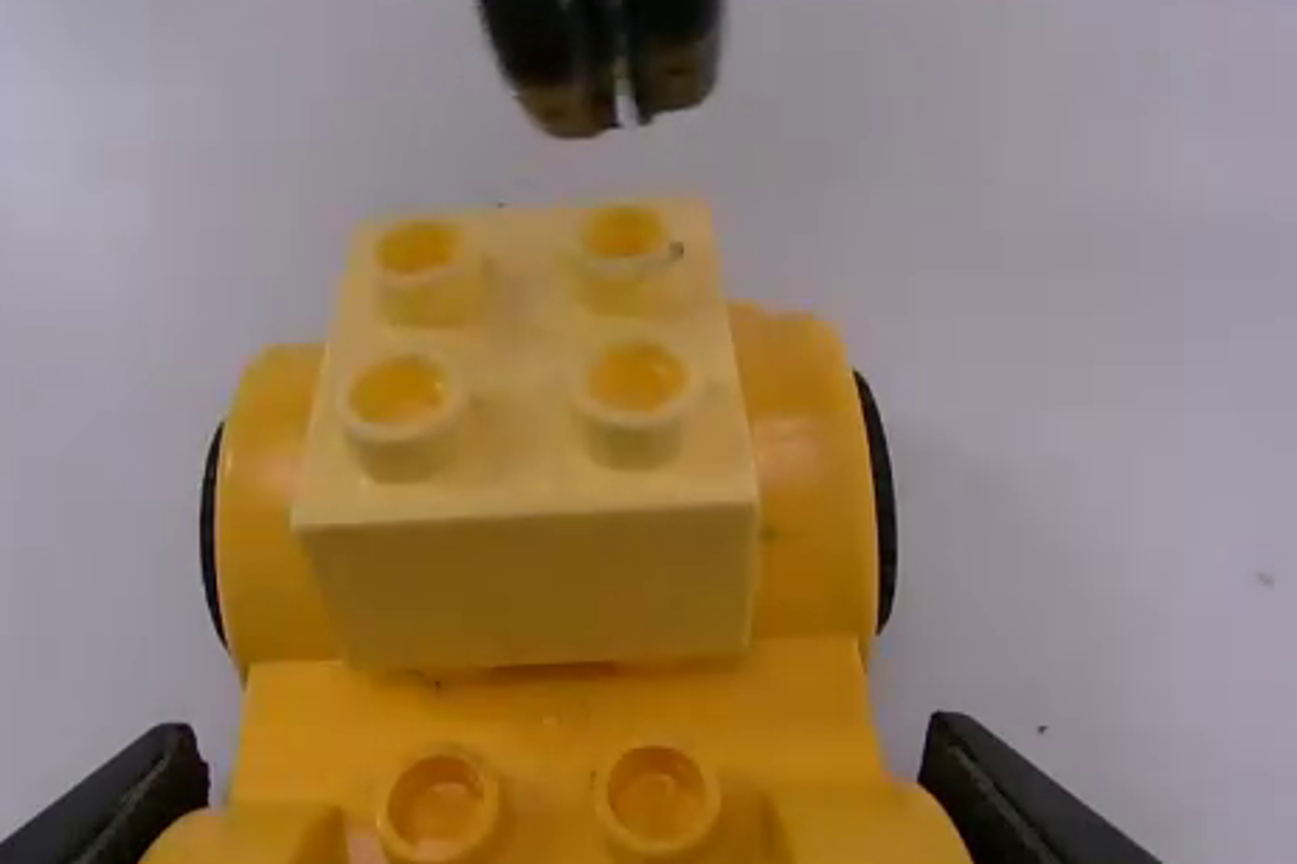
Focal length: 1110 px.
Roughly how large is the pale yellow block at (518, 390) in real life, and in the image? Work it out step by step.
True span ≈ 3.8 cm
Edge pixels: (507, 212), (536, 664)
Apparent span = √((536 − 507)² + (664 − 212)²) = 453 px
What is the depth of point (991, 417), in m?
0.132
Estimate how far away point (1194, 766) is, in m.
0.102
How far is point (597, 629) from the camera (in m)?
0.087
